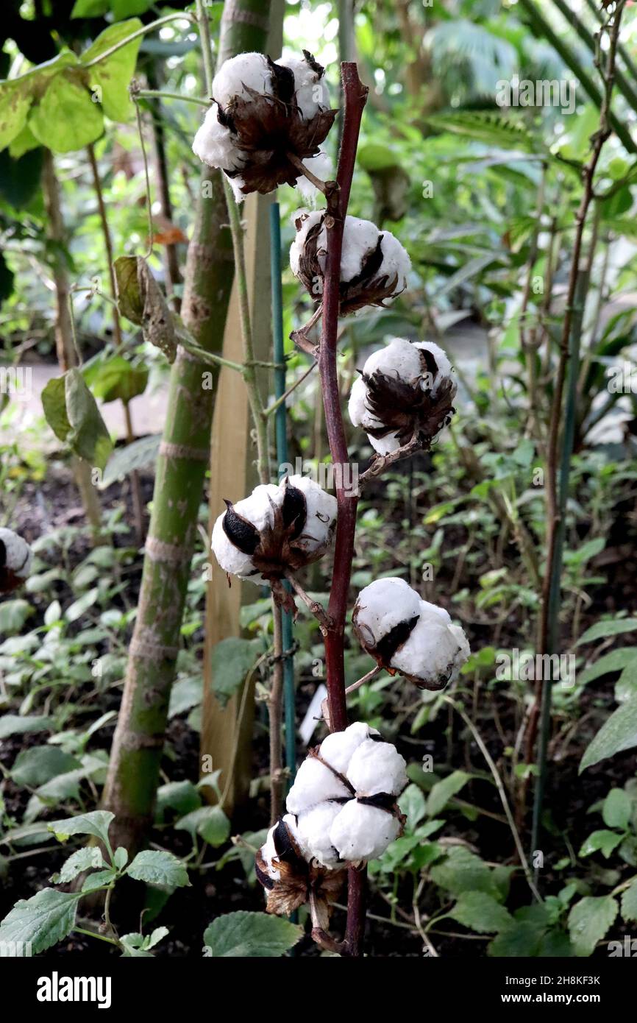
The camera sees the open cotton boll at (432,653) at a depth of 71.6 cm.
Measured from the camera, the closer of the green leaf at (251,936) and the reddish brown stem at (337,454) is the reddish brown stem.
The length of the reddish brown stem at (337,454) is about 47.8 cm.
